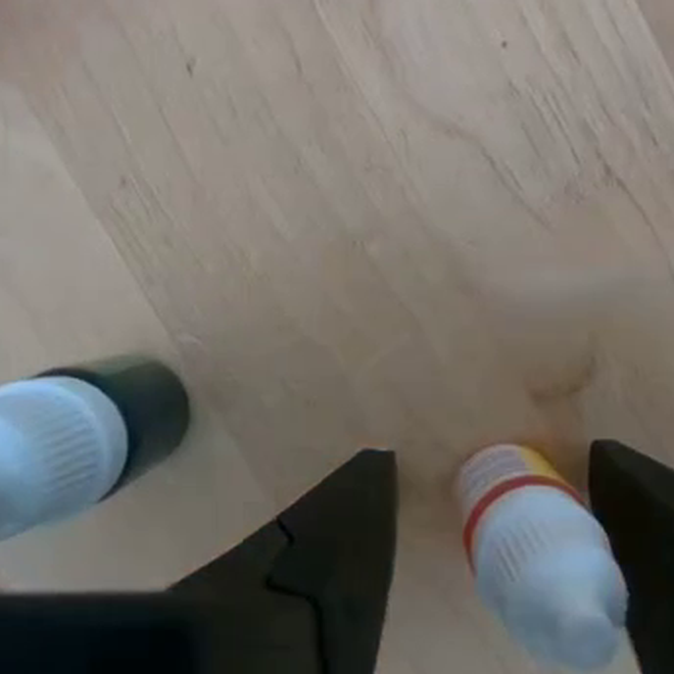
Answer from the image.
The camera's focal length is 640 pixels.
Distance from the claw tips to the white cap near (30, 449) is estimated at 3 inches.
